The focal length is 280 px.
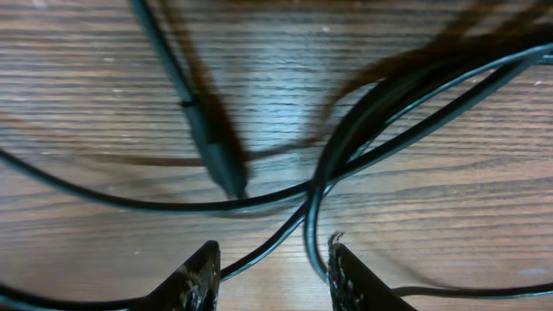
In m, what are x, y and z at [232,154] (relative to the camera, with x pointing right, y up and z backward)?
(-0.016, 0.001, -0.102)

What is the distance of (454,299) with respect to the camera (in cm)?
19.3

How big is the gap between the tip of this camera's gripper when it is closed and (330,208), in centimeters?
3.9

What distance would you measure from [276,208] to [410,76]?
0.077m

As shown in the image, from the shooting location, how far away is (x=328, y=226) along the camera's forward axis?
0.134 metres

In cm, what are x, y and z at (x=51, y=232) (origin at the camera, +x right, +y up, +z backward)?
(-12.4, -4.2, -15.2)

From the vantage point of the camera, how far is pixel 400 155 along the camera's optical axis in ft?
0.323

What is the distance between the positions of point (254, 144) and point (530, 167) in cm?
9.9

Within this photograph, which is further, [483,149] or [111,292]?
[111,292]

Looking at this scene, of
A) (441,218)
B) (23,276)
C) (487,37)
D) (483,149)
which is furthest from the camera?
(23,276)

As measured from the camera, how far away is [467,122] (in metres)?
0.087

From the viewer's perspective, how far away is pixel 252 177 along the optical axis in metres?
0.111

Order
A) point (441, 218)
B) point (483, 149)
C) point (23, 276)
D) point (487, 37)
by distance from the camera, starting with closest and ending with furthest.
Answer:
point (487, 37)
point (483, 149)
point (441, 218)
point (23, 276)

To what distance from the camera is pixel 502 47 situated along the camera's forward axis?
70 millimetres

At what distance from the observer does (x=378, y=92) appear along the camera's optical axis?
0.263 feet

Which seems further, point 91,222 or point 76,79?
point 91,222

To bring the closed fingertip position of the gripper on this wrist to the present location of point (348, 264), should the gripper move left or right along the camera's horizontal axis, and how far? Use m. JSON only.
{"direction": "right", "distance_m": 0.020}

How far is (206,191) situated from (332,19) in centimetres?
8.3

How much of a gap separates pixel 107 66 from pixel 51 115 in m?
0.033

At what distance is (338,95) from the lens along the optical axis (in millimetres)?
83

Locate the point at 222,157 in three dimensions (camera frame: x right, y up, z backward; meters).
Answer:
(-0.019, -0.001, -0.098)

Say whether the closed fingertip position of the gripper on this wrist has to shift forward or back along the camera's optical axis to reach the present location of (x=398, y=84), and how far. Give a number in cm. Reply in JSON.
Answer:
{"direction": "back", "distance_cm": 1.8}

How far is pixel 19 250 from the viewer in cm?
17.1

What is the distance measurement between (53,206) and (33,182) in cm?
1.9

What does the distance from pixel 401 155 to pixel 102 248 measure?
0.552 feet

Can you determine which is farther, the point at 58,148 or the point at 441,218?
the point at 441,218

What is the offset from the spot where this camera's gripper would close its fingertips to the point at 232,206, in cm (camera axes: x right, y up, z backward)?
(-1.8, 1.2, -2.3)
